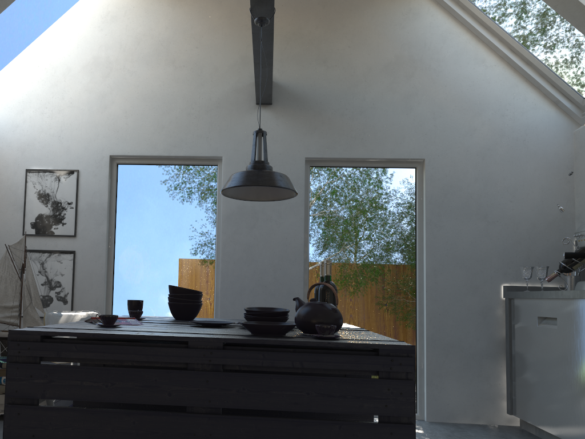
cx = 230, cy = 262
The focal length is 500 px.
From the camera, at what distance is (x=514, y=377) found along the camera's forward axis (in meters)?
3.84

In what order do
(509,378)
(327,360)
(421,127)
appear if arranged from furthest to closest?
(421,127)
(509,378)
(327,360)

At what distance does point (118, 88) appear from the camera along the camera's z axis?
14.3 feet

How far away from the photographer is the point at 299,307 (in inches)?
86.3

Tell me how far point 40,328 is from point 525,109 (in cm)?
410

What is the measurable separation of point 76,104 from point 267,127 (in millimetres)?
1679

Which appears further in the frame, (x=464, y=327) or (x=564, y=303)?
(x=464, y=327)

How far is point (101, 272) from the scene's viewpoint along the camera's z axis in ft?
13.9

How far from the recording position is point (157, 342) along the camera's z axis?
1.92 m

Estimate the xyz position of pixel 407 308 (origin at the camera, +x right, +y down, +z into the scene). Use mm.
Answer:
(1454, 386, 4121)

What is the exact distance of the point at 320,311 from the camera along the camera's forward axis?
6.87 feet

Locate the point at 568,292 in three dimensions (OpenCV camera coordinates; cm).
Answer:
(211, 19, 313)

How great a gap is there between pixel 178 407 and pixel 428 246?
2.60 meters

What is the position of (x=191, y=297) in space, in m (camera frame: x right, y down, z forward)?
(-0.24, 0.21, 3.00)

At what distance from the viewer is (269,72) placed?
143 inches

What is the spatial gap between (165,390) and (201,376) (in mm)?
143

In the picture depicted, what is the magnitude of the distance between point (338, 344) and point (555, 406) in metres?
2.39

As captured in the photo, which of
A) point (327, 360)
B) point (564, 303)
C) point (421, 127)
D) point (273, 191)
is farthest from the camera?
point (421, 127)

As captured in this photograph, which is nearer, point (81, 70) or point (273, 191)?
point (273, 191)

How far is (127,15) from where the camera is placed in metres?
4.39

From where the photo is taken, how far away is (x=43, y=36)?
444cm

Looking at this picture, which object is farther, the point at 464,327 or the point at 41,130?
the point at 41,130

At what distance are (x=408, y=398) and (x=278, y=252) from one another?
8.10ft
